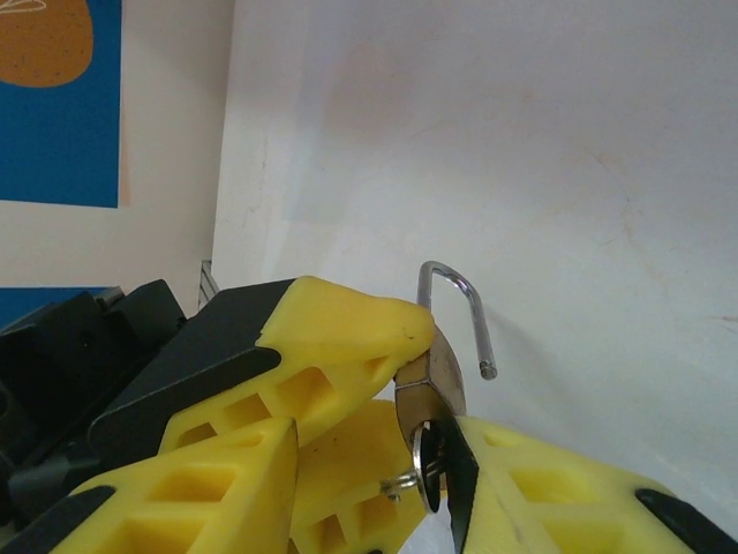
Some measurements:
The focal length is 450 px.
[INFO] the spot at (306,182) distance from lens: 37.5 centimeters
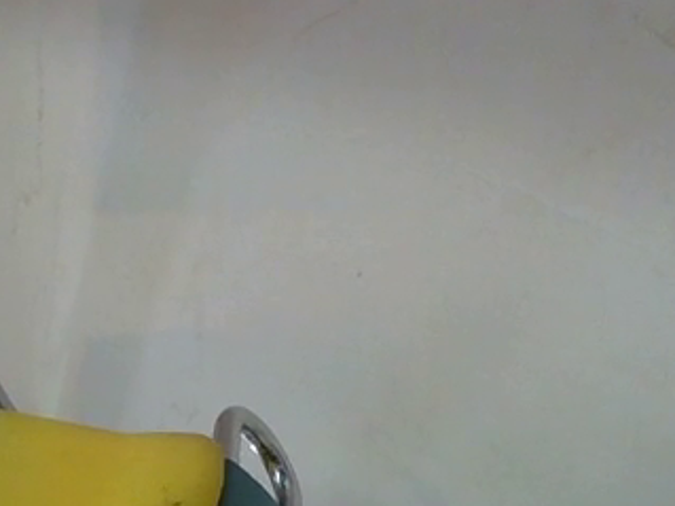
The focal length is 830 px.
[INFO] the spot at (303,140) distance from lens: 24.0 centimeters
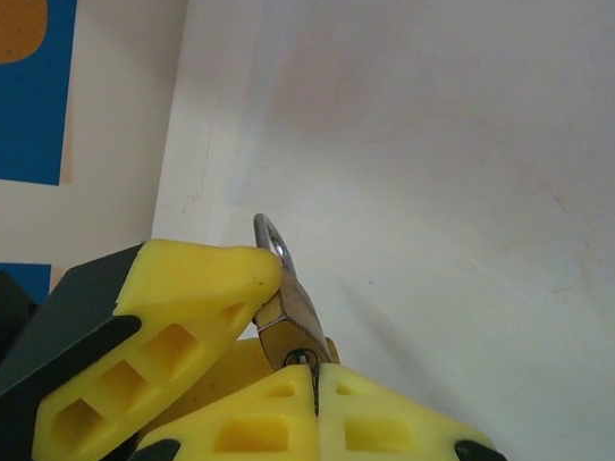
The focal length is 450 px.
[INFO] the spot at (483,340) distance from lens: 15.9 centimeters
